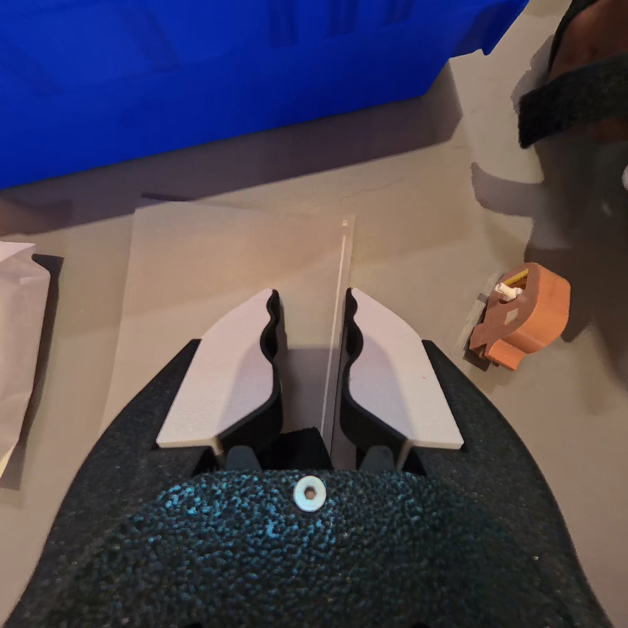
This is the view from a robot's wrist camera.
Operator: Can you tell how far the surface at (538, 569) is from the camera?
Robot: 0.043 meters.
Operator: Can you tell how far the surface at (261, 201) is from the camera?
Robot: 0.157 meters.
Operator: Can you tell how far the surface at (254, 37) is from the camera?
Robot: 0.102 meters.
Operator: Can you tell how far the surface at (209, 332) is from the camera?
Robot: 0.095 meters.
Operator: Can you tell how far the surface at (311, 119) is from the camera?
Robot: 0.158 meters.
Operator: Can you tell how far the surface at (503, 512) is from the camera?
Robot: 0.050 meters.
